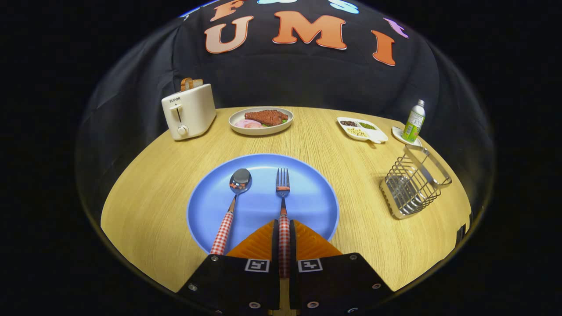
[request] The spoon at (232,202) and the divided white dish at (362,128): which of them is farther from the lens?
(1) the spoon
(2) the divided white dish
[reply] (2) the divided white dish
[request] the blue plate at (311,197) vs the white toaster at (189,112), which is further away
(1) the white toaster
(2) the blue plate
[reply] (1) the white toaster
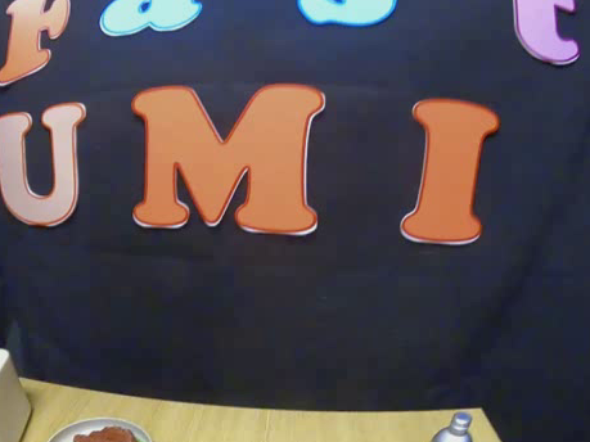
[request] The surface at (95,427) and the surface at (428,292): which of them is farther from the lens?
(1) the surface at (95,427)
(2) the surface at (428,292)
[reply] (2) the surface at (428,292)
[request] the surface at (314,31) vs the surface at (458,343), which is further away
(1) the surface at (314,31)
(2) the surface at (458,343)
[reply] (2) the surface at (458,343)
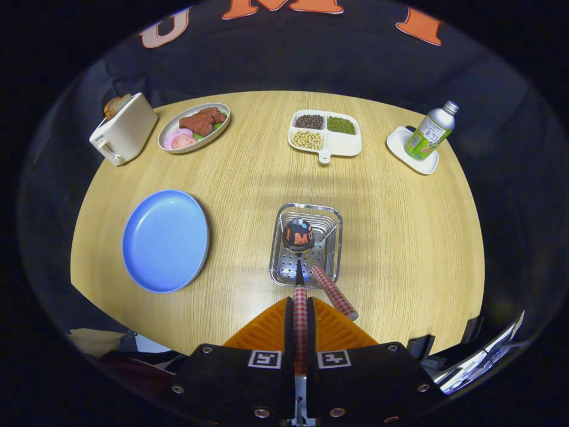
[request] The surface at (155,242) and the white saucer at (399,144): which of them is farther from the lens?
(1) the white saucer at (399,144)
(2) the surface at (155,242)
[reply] (1) the white saucer at (399,144)
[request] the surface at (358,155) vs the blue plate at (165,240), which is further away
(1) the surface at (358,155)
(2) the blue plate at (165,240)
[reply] (1) the surface at (358,155)
